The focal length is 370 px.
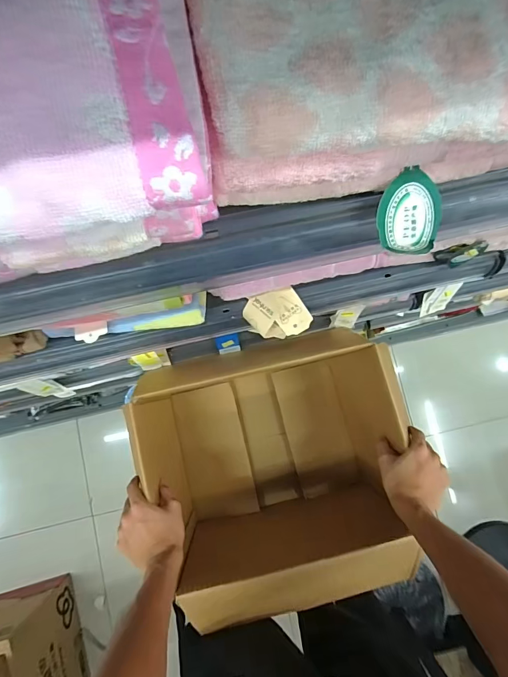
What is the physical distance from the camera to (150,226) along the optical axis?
16.5 cm

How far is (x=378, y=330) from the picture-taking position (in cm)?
119.0

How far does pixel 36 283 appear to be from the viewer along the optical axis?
21.9 centimetres

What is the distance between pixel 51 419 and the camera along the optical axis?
1.19 meters

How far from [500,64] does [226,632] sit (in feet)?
2.47

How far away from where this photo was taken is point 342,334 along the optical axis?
683mm

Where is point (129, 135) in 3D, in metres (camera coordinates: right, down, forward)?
(-0.043, -0.070, 0.128)

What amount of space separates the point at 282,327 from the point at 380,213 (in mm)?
255

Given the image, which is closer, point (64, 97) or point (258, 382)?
point (64, 97)

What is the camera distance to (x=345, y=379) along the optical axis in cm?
85.2

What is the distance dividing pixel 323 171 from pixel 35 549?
5.153 ft

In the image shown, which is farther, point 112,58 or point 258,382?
point 258,382

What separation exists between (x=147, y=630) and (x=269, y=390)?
54.8 cm

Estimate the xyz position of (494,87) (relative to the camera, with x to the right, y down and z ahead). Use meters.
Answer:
(0.101, -0.105, 0.156)

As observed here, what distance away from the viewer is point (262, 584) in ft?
2.01

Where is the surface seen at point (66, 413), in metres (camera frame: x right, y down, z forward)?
(-0.607, 0.241, 1.200)

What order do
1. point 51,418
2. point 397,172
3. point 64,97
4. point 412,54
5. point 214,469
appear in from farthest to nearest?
point 51,418 > point 214,469 > point 397,172 > point 412,54 > point 64,97

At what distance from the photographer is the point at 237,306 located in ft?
1.53

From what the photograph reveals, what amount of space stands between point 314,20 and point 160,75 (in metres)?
0.07

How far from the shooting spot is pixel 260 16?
15.6 centimetres

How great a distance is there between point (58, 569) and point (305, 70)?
1593 millimetres

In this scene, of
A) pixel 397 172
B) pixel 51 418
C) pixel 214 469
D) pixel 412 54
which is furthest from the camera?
pixel 51 418

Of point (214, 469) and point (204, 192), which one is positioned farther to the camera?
point (214, 469)
